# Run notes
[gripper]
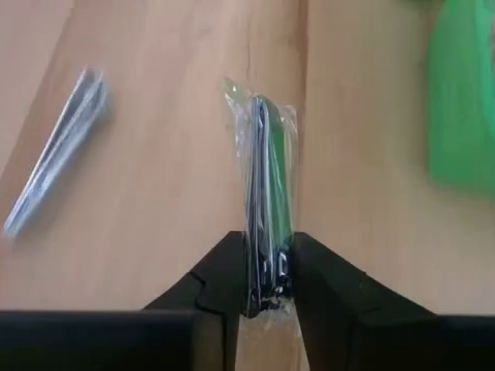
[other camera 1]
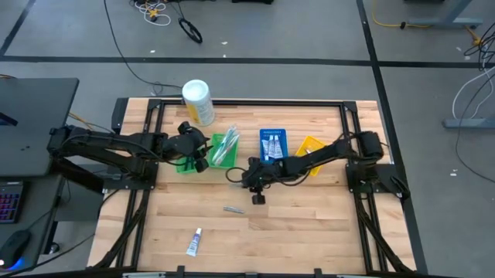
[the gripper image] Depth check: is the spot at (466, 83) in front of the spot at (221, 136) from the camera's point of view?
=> yes
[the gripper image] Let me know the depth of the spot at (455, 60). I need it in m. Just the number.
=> 0.145
